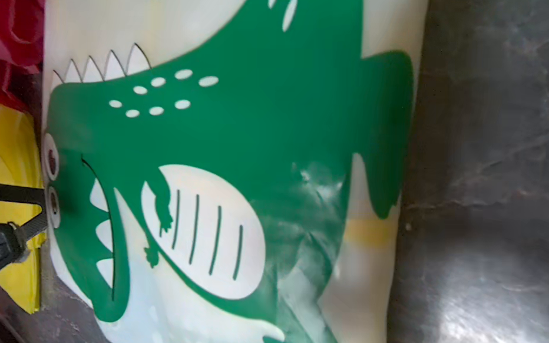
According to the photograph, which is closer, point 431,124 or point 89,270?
point 431,124

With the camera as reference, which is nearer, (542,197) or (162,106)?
(542,197)

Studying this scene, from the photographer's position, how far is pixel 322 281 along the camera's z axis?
0.116 metres

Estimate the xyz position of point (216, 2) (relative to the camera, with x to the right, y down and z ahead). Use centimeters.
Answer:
(-1.8, -5.3, 14.0)

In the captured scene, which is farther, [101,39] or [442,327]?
[101,39]

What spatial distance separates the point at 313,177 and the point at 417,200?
0.046 m

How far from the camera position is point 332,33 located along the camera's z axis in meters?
0.110

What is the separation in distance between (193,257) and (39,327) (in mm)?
346

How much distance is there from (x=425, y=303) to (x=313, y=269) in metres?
0.050

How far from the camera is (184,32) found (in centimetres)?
15.1

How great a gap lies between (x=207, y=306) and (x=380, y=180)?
8.5 cm

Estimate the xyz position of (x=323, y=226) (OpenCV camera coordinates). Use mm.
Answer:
(15, 15, 113)

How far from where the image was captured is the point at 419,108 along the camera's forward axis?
13.4cm

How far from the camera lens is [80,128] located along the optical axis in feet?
0.686

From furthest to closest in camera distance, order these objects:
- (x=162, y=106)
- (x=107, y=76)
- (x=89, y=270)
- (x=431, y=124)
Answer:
1. (x=89, y=270)
2. (x=107, y=76)
3. (x=162, y=106)
4. (x=431, y=124)

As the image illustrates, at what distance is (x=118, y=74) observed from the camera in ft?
0.597

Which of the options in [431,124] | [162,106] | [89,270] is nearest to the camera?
[431,124]

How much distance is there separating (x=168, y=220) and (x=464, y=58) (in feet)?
0.402

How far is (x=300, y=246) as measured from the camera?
119 millimetres

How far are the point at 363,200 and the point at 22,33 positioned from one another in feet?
0.933

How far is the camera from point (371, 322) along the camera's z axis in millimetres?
113

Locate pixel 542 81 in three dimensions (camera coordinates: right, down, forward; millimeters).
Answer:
(78, -24, 107)

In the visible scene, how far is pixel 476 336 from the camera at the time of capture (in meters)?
0.124
